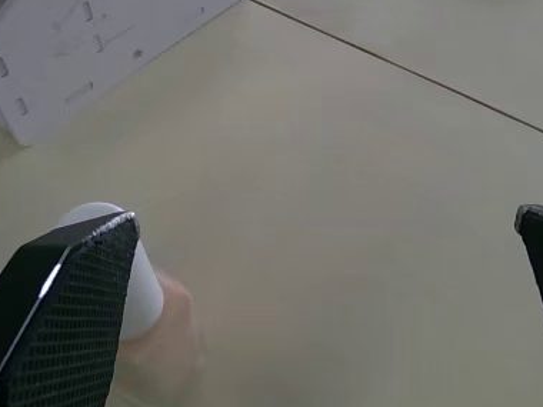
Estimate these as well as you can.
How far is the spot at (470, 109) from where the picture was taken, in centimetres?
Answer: 32.4 cm
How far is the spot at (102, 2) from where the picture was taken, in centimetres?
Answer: 29.0 cm
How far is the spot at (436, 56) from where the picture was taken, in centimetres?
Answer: 35.0 cm
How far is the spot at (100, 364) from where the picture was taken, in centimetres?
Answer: 8.3 cm
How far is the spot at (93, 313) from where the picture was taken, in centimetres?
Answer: 8.0 cm
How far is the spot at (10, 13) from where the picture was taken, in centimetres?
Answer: 25.3 cm
